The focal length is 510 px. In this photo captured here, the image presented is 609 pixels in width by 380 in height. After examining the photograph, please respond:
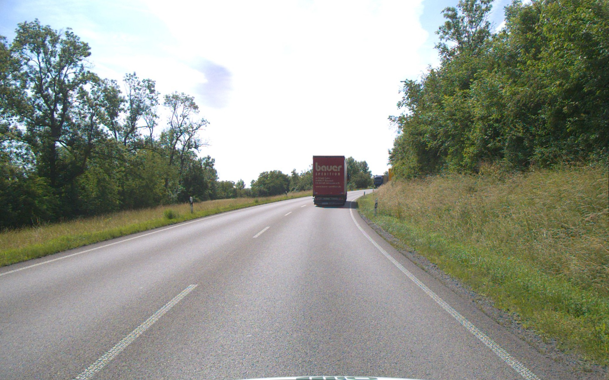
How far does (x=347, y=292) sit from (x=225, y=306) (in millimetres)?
1875

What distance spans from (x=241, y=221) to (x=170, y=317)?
1676 centimetres

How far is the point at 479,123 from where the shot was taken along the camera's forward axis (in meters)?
22.4

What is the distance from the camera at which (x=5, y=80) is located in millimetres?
40343

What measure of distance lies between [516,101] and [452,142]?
10.9 m

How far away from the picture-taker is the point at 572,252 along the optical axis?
31.0ft

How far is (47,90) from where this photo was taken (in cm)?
5806

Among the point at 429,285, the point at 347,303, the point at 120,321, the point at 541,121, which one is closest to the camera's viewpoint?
the point at 120,321

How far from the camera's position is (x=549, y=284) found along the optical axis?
290 inches

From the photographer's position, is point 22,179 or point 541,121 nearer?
point 541,121

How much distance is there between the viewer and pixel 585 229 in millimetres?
9504

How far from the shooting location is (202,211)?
28.8m

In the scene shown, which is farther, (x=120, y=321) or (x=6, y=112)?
(x=6, y=112)

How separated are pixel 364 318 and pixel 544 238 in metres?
4.95

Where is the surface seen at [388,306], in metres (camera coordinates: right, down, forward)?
(1.05, 1.53, 6.84)

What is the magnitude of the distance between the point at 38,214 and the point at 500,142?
40.0 metres

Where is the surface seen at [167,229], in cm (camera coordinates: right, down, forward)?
(-525, 150, 1889)

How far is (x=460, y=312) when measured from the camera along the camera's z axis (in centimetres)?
648

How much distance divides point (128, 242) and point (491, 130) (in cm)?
1456

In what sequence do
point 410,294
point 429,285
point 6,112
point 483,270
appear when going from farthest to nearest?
1. point 6,112
2. point 483,270
3. point 429,285
4. point 410,294

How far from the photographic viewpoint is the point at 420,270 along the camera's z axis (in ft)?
31.9

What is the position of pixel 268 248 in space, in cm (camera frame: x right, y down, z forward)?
(-104, 148, 1291)

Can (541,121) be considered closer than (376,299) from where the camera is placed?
No
